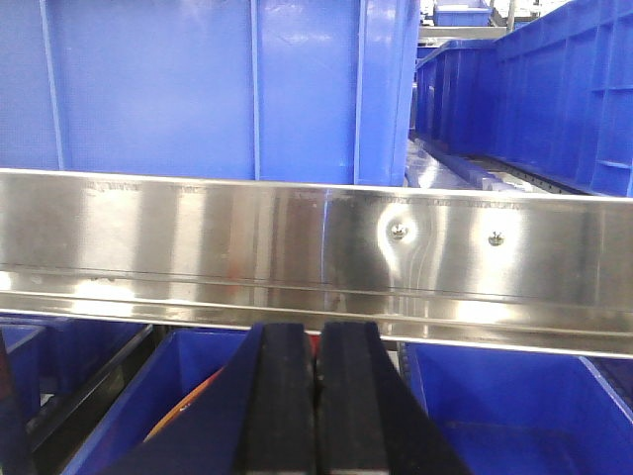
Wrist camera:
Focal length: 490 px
| the point at <481, 81> → the steel rail at <317, 247> length | 0.52 metres |
| the steel rail at <317, 247> distance from viewpoint | 0.30 metres |
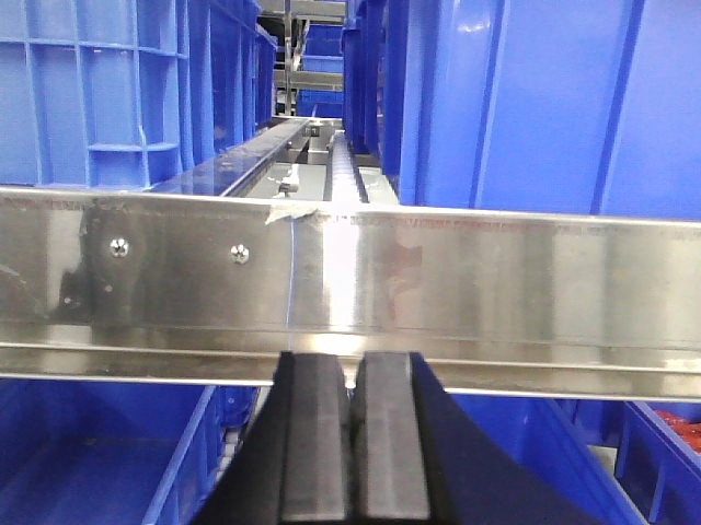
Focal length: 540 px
| the rail at <351, 290> → the point at <165, 54> length | 0.18 metres |
| the rail at <351, 290> distance from viewpoint | 0.27 metres |
